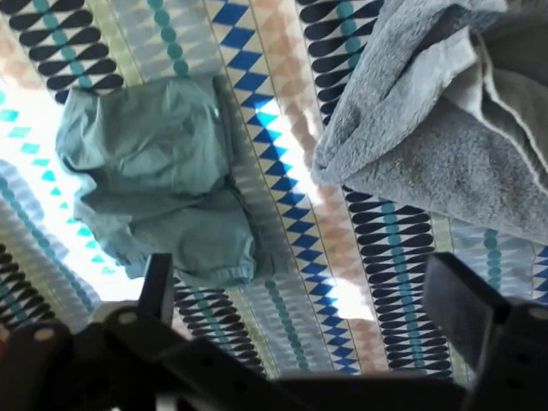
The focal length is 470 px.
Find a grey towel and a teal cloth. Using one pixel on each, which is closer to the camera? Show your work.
Grey towel: pixel (473, 131), depth ≈ 49.3 cm
Teal cloth: pixel (144, 139), depth ≈ 54.7 cm
Comparison: 49.3 < 54.7
Closer to the camera: grey towel
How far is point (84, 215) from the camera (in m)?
0.628
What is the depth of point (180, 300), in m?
0.760
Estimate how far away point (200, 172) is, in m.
0.584
